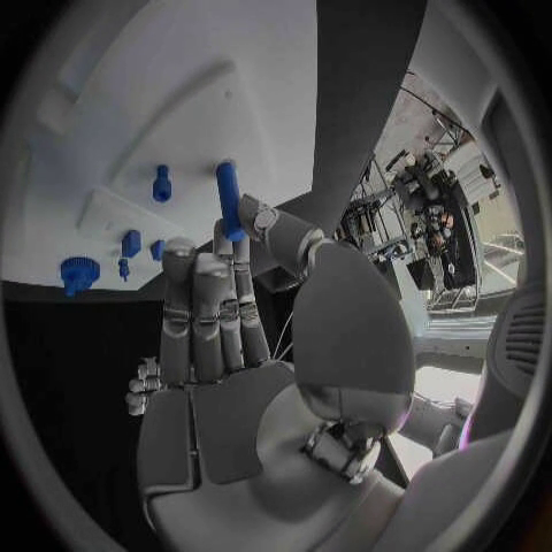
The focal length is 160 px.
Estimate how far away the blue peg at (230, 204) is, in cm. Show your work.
True size ~ 5.6 cm
Edges: (224, 161), (236, 242)
Size in pixels = sqrt((236 - 224)**2 + (242 - 161)**2) = 82 px
Depth = focal length * true size / size in pixels = 160 * 5.6 / 82 = 10.9 cm
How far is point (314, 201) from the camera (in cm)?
24.6
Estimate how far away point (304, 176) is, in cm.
17.3
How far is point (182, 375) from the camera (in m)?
0.069
